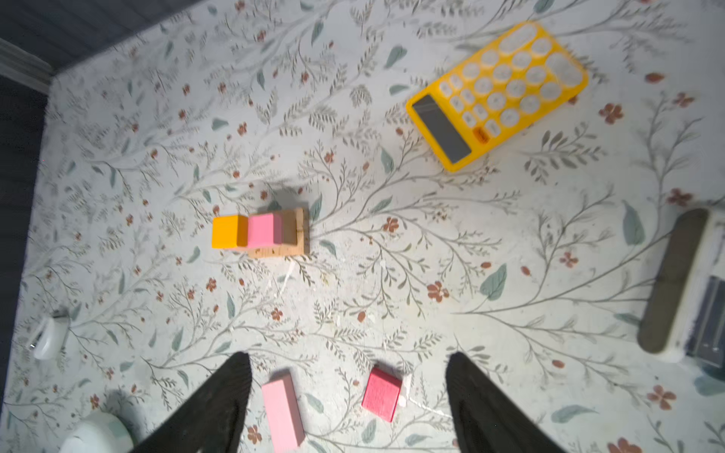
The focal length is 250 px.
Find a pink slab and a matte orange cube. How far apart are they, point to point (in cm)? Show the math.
Pink slab: at (278, 392), depth ≈ 26.5 cm
Matte orange cube: at (230, 227), depth ≈ 24.1 cm
Difference in the image plane ≈ 16.7 cm
Depth difference = 26.5 - 24.1 = 2.4 cm
Total distance = √(difference in the image plane² + depth difference²) = √(16.7² + 2.4²) = 16.9 cm
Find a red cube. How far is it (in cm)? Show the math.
Position in the image: (381, 395)
Edge pixels: (365, 389), (397, 399)
Size in the image = √((397 - 365)² + (399 - 389)²) = 34 px
Actual size ≈ 3.0 cm
Distance from the camera = focal length × actual size / size in the image = 250 × 3.0 / 34 = 22.1 cm
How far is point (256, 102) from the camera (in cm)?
35.2
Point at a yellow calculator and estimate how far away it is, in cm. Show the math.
Position in the image: (517, 79)
Edge pixels: (472, 55), (522, 129)
Size in the image = √((522 - 472)² + (129 - 55)²) = 89 px
Actual size ≈ 8.5 cm
Distance from the camera = focal length × actual size / size in the image = 250 × 8.5 / 89 = 23.9 cm
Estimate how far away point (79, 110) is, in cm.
49.6
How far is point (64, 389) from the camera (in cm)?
39.4
